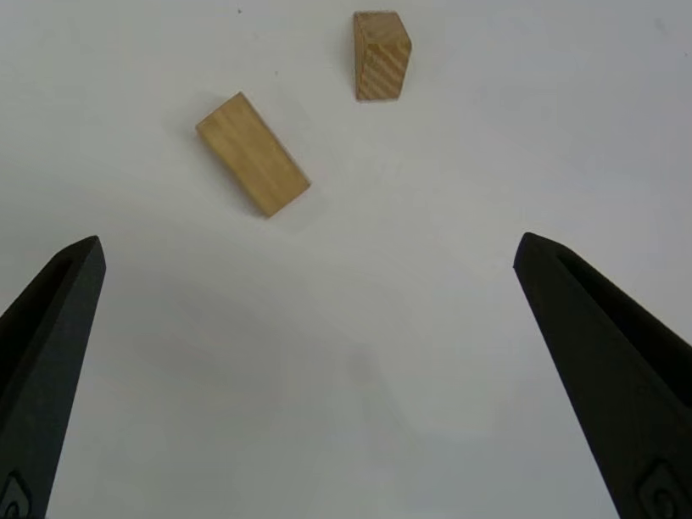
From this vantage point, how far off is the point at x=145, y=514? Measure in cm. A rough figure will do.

~31 cm

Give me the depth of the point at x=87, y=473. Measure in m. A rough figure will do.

~0.30 m

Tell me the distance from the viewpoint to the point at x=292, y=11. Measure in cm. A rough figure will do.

~30 cm

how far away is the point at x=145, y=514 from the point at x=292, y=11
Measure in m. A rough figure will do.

~0.31 m

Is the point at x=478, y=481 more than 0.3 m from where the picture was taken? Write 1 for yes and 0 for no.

1

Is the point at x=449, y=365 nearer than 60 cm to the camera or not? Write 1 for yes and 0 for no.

1

